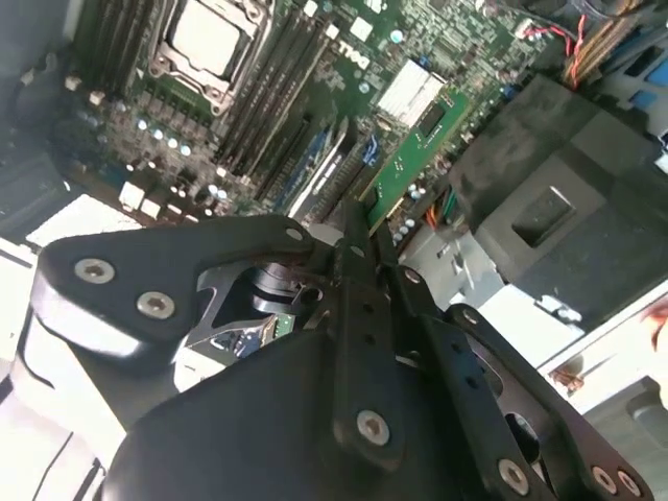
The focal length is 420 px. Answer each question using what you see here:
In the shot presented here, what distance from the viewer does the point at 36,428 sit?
160.9cm

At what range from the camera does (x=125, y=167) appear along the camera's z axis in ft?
1.248

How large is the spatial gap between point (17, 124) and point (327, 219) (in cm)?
25.9

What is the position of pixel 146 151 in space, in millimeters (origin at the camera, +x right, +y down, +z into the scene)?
(-168, -86, 372)

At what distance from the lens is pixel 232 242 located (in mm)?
100

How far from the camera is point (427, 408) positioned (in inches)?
3.31

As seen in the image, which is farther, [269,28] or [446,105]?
[269,28]

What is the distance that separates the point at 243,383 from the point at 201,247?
3.5cm

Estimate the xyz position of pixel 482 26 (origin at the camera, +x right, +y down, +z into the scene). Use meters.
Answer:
(0.110, -0.161, 0.299)

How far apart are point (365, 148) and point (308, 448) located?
31.2 centimetres

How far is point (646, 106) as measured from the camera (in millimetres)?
219

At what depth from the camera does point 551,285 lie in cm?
23.9

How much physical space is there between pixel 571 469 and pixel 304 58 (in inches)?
12.22

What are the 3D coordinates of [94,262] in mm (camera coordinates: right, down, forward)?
(-44, 3, 76)

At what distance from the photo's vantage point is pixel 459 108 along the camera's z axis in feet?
0.451

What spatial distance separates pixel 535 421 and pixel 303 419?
0.207 ft

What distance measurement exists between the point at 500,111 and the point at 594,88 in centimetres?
7.2

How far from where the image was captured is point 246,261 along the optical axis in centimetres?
10.1

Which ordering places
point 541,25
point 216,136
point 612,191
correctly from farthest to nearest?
point 216,136
point 541,25
point 612,191

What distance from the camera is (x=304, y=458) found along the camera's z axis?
0.064 meters

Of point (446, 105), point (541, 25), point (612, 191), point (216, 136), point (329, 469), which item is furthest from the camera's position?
point (216, 136)

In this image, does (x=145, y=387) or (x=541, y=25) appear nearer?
(x=145, y=387)

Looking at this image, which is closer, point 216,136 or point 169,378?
point 169,378
